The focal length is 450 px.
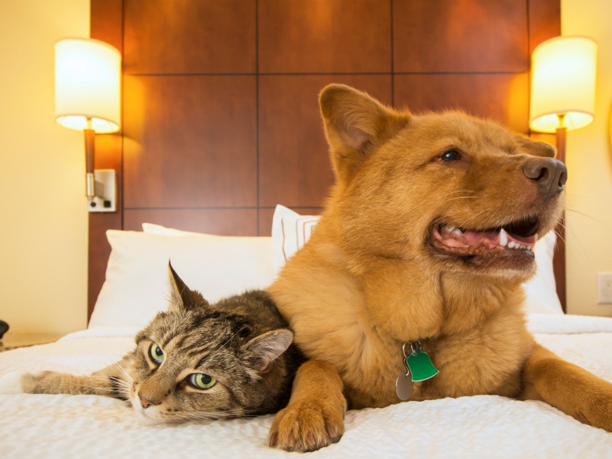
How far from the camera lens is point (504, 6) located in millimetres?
3099

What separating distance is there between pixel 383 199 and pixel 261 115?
2.11 metres

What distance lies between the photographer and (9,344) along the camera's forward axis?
2.49m

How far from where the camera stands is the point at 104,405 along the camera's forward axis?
3.59 ft

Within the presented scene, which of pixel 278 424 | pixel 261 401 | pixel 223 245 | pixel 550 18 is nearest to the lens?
pixel 278 424

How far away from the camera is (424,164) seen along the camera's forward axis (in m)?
1.19

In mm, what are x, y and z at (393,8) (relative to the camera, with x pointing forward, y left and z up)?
(3119, -618, 1557)

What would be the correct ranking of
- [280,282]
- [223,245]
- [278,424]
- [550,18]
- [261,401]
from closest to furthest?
[278,424] → [261,401] → [280,282] → [223,245] → [550,18]

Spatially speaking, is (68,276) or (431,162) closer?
(431,162)

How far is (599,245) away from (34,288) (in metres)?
4.03

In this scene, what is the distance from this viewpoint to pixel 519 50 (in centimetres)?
309

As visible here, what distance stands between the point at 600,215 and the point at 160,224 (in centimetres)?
311

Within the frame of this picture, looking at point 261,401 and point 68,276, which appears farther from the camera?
point 68,276

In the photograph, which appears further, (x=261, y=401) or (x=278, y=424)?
(x=261, y=401)

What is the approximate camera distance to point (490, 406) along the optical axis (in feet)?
3.02

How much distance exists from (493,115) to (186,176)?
2.19 meters

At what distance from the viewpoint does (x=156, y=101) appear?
124 inches

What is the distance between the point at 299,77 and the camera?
313 centimetres

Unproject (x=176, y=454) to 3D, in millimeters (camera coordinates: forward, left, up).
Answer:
(712, 202, -354)

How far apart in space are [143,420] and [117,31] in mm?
3004

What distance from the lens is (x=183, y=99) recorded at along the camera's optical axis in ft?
10.3

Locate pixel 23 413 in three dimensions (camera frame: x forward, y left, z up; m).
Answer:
(0.92, 0.56, -0.37)

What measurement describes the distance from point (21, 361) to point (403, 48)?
2.85 metres
